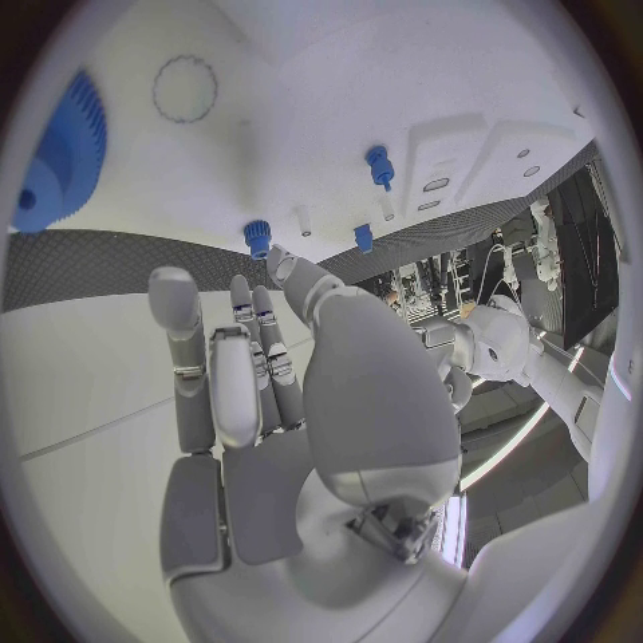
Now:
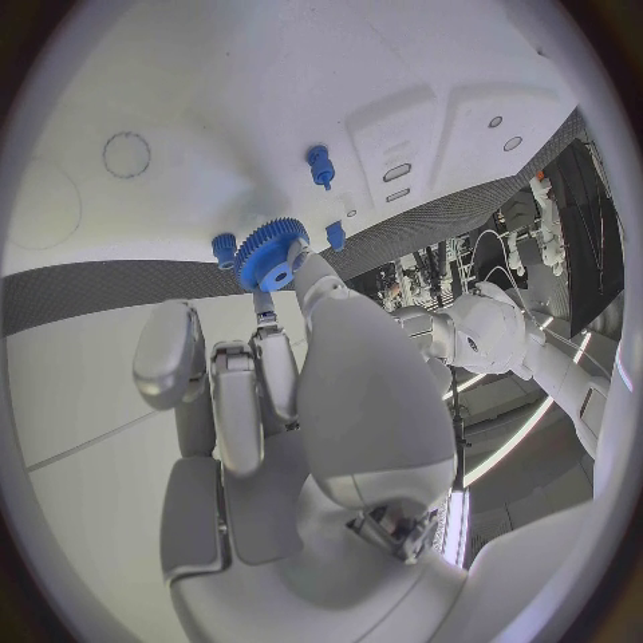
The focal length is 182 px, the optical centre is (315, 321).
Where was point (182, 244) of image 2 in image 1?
[212, 226]
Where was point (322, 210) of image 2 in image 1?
[361, 211]
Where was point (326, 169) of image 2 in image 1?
[387, 170]
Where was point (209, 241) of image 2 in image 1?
[241, 227]
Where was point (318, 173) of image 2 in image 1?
[379, 173]
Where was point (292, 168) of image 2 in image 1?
[351, 163]
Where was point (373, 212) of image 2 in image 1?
[402, 218]
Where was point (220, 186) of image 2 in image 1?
[276, 165]
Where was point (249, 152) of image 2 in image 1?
[320, 135]
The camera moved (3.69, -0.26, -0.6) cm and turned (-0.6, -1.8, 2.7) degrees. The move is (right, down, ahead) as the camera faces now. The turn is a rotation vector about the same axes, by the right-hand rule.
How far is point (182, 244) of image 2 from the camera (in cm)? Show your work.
Same point in image 1: (212, 226)
Lens distortion: too large to triangulate
Estimated depth ≈ 12.8 cm
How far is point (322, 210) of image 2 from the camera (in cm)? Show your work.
Same point in image 1: (361, 211)
Lens distortion: too large to triangulate
Estimated depth ≈ 16.7 cm
